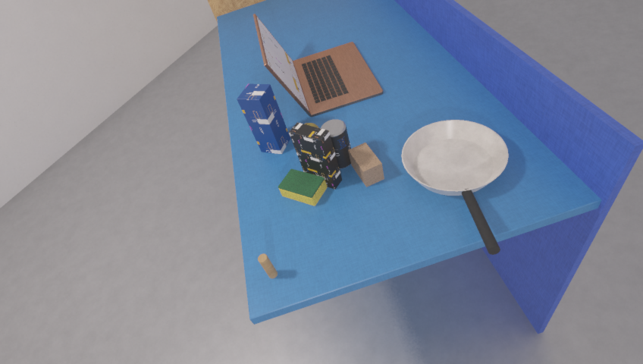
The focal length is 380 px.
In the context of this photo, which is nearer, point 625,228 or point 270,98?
point 270,98

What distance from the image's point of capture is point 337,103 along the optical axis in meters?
1.192

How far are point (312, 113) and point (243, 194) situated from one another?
0.345 m

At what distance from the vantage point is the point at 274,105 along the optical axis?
1.040m

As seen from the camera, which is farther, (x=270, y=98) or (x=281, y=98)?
(x=281, y=98)

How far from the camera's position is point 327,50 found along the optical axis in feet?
4.680

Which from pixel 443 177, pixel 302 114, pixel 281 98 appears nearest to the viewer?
pixel 443 177

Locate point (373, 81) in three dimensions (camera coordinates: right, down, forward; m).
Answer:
(0.168, -0.325, 1.228)

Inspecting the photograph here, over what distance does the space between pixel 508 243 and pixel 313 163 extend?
0.793 meters

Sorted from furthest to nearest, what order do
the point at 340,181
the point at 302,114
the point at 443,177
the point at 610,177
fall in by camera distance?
1. the point at 302,114
2. the point at 340,181
3. the point at 443,177
4. the point at 610,177

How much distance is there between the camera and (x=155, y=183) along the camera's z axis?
2.314m

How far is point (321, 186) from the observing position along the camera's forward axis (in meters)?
0.953

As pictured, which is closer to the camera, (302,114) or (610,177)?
(610,177)

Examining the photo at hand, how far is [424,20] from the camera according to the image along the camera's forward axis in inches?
53.96

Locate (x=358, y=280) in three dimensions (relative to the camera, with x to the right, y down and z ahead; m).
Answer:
(0.076, 0.206, 0.789)

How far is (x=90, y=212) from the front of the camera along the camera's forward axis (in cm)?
226.4

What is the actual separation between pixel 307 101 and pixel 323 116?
9.0 centimetres

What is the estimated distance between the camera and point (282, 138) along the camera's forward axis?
110.0cm

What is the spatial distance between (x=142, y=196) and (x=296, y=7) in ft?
4.568

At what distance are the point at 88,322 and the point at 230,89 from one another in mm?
1278

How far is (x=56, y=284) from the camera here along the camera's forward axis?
1.945 m

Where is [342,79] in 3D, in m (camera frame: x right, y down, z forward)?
(0.070, -0.345, 1.276)

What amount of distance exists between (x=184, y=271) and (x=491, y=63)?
1.561 m
